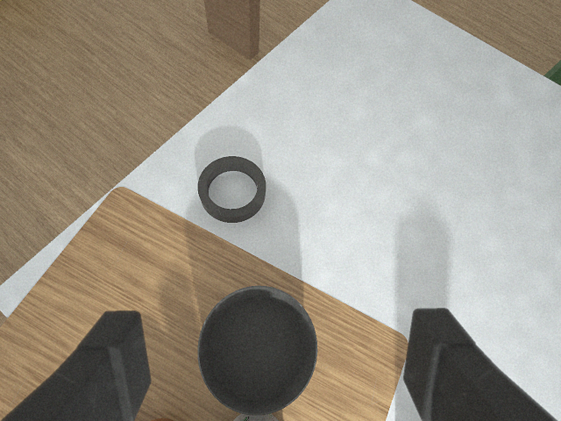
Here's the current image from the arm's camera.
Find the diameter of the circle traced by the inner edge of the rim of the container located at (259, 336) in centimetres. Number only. 13.2
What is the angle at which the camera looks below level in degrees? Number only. 68
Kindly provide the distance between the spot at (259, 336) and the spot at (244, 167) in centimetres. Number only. 24.6
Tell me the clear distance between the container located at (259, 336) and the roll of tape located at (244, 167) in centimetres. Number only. 11.0
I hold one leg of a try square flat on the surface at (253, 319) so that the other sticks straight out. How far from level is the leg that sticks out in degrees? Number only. 90
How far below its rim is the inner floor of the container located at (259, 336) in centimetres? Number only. 6.5
